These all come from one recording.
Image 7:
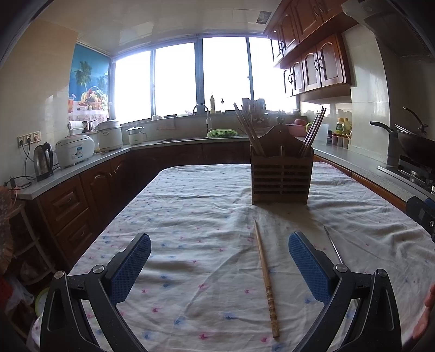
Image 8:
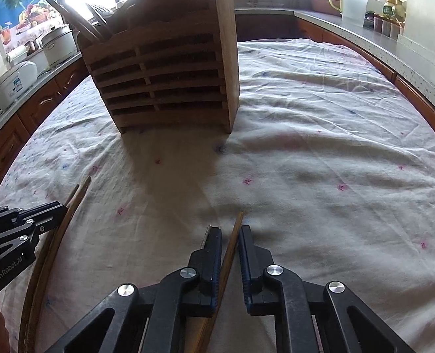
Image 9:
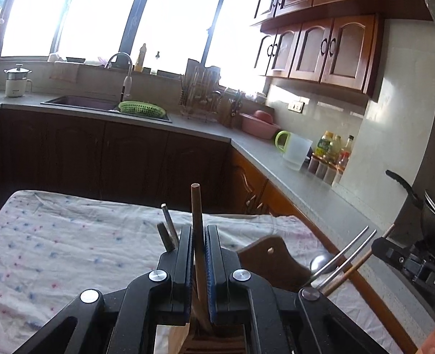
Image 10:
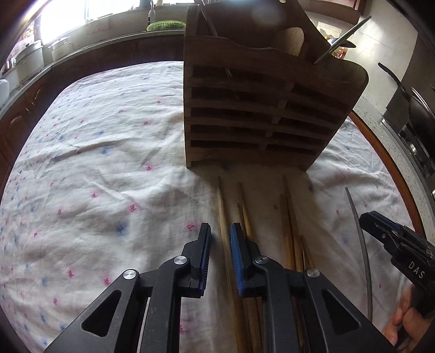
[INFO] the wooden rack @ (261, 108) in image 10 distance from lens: 0.4 feet
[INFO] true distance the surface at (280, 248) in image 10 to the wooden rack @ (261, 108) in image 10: 0.4 feet
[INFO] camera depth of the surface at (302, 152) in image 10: 0.5 feet
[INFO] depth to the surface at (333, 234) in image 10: 0.5 feet
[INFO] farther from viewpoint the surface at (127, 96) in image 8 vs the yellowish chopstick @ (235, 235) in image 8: The surface at (127, 96) in image 8
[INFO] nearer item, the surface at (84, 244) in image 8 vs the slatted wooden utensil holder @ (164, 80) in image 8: The surface at (84, 244) in image 8
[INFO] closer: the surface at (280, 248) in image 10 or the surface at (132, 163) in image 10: The surface at (280, 248) in image 10
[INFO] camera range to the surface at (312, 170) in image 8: 0.5 feet
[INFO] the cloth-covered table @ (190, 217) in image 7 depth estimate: 1.2 feet
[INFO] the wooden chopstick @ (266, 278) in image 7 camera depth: 0.7 feet
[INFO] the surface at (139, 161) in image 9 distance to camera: 4.1 feet
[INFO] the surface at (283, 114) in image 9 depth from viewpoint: 6.3 feet
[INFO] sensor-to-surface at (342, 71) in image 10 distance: 0.3 feet
